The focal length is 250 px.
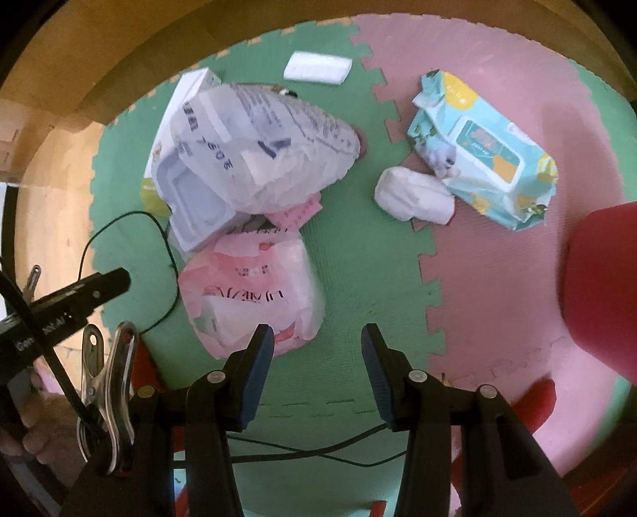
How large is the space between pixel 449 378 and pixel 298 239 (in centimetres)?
22.7

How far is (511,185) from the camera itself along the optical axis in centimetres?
18.9

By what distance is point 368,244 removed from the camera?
0.240 m

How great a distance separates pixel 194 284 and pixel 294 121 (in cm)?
16.1

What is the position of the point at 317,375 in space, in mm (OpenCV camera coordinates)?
(-1, 121, 255)

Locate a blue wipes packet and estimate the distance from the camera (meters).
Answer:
(481, 147), 0.194 meters

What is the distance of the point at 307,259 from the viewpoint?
0.656 feet

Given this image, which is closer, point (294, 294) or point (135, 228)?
point (294, 294)

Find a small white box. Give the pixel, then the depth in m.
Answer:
(318, 67), 0.217 m

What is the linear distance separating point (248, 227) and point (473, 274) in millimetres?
234

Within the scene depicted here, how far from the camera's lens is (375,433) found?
248 mm

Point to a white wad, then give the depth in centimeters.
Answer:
(414, 194), 20.1 centimeters

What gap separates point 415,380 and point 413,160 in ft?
0.735

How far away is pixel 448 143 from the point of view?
0.195 m

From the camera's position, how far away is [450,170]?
7.78 inches

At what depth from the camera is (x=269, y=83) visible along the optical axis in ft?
0.795

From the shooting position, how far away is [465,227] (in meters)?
0.222

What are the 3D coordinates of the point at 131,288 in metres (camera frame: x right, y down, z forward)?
(-0.295, 0.035, 0.303)

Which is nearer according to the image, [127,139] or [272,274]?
[272,274]

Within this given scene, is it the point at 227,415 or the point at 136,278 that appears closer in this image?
the point at 227,415
